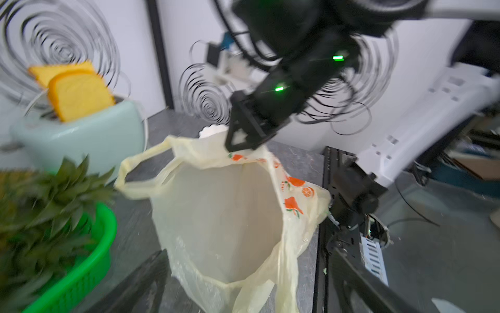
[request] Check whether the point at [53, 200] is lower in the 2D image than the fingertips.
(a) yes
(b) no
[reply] (b)
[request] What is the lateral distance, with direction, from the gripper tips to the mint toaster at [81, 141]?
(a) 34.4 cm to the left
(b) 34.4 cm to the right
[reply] (a)
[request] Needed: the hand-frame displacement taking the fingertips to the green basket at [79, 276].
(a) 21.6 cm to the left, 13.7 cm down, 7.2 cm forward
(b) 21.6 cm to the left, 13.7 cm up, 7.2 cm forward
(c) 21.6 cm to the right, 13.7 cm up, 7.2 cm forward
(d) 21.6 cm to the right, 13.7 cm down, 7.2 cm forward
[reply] (a)
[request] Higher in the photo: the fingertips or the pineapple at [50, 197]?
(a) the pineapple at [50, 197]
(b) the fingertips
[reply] (a)
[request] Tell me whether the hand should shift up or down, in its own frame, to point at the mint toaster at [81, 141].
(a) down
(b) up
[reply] (a)
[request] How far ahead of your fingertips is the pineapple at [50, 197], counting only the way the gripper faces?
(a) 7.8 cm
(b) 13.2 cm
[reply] (b)
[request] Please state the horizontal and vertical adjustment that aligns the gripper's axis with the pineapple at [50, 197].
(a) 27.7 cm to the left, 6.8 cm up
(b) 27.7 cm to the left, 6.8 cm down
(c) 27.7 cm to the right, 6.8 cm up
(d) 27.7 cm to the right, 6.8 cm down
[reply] (b)
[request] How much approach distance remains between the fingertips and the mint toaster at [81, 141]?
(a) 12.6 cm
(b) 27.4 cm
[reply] (b)
